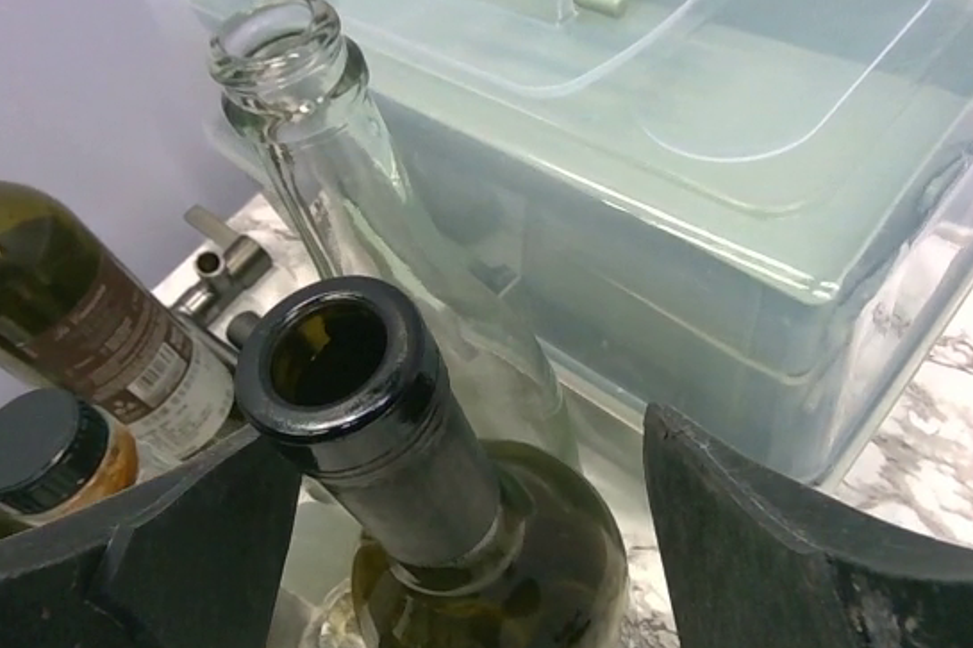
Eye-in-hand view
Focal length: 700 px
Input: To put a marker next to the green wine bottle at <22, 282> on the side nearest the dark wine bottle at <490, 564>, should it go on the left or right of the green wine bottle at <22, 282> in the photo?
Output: Right.
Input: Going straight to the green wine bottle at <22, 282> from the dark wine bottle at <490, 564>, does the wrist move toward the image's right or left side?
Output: Left.
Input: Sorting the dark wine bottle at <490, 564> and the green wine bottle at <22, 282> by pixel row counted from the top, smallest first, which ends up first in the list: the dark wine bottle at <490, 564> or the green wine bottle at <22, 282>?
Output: The green wine bottle.
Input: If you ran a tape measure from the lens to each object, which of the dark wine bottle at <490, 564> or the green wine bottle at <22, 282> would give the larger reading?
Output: The green wine bottle.
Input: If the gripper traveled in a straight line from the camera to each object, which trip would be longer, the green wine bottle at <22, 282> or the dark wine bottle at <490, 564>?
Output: The green wine bottle.
